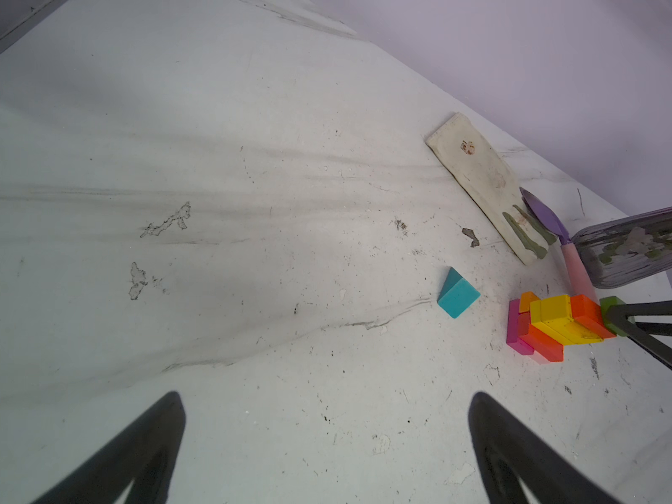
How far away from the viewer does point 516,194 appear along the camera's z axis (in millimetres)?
485

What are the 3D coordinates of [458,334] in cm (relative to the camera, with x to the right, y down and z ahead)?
(14.3, 9.0, 33.6)

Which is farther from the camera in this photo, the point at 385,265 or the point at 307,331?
the point at 385,265

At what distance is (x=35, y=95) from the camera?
9.19 inches

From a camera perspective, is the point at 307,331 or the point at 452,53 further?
the point at 452,53

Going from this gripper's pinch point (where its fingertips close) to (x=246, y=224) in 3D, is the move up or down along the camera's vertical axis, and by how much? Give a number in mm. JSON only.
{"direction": "up", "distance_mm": 74}

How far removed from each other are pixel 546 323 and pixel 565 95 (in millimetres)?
415

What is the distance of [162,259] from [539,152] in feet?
2.331

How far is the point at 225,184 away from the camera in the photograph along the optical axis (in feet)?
0.914

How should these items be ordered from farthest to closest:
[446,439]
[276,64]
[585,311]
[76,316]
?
[276,64]
[585,311]
[446,439]
[76,316]

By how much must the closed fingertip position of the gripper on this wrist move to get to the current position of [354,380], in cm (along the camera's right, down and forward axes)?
(2.0, 6.1, 17.0)

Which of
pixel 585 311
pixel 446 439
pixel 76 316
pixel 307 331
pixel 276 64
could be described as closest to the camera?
pixel 76 316

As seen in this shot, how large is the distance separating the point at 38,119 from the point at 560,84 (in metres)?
0.713

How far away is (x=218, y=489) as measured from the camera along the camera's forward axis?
0.198 meters

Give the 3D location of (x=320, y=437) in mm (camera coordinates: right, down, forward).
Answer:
(-13, 143, 236)

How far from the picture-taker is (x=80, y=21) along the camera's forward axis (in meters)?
0.273

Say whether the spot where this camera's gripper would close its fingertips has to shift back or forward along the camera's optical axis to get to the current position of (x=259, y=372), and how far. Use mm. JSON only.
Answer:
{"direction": "forward", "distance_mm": 139}

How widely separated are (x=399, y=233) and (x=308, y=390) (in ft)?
0.650

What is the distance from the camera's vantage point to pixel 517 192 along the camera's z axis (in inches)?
19.30

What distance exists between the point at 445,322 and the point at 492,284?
110 millimetres

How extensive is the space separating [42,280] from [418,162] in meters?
0.419

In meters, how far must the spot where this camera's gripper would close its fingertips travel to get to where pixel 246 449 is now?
0.161

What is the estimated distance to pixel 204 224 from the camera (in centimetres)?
25.6

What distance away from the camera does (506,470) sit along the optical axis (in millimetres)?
82

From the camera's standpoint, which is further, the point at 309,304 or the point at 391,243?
the point at 391,243

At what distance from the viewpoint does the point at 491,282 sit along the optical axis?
39.2 centimetres

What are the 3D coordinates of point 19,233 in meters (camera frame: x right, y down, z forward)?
(-0.228, -0.012, 0.199)
